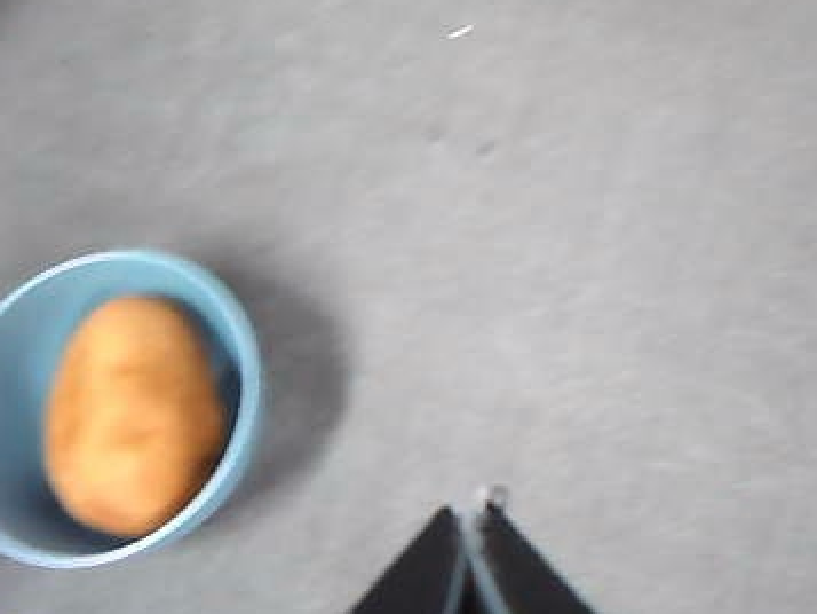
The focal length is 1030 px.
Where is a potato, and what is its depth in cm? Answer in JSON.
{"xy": [133, 408], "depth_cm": 38.6}
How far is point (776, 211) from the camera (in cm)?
43.8
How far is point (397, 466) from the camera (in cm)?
42.4
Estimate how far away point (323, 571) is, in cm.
41.4
